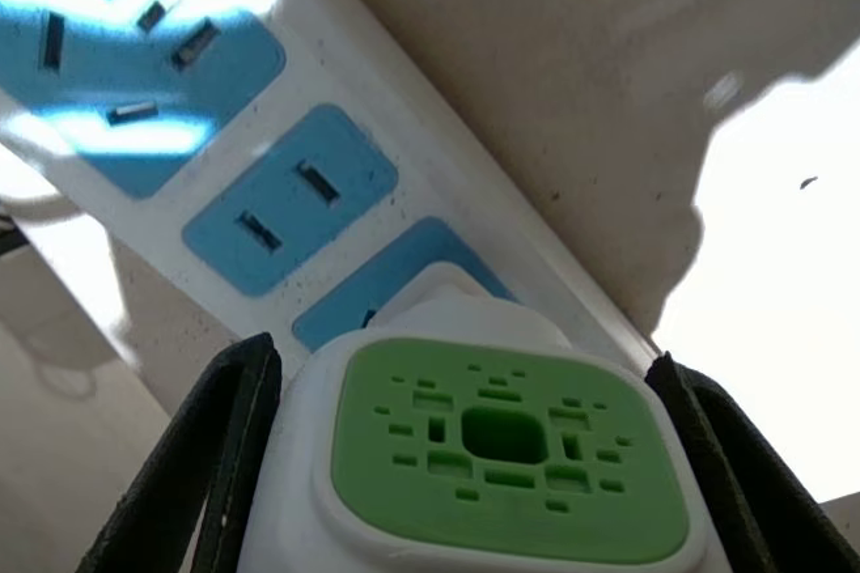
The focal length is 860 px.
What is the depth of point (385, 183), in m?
0.186
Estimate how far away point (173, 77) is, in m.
0.170
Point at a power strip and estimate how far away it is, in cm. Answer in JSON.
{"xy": [284, 190], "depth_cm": 18.5}
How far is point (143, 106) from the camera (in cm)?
17.2
